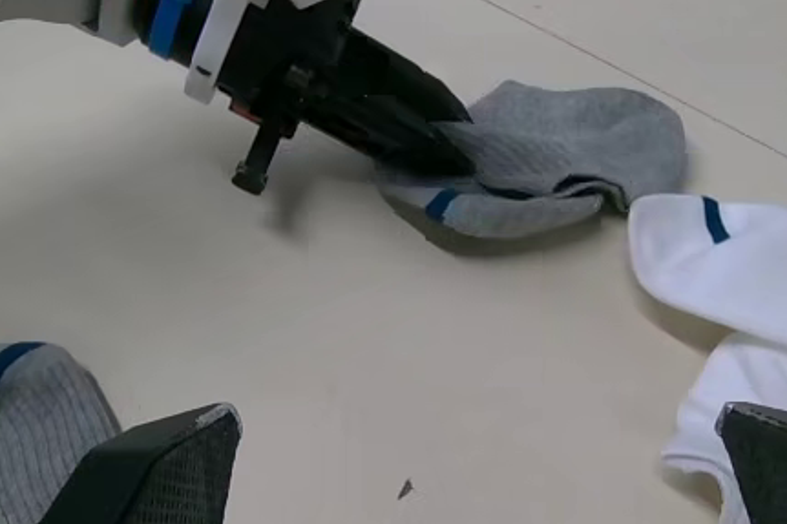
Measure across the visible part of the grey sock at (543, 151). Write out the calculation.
True size ≈ 13.0 cm
Opposite edges: (384, 193), (678, 117)
Size in pixels = √((678 − 384)² + (193 − 117)²) = 304 px
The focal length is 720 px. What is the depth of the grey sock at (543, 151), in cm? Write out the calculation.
Depth = focal length × true size / size in pixels = 720 × 13.0 / 304 = 30.8 cm
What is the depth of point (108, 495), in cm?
6.8
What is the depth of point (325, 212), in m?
0.29
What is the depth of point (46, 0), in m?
0.25
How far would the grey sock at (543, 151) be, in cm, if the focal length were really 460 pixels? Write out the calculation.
Depth = focal length × true size / size in pixels = 460 × 13.0 / 304 = 19.7 cm
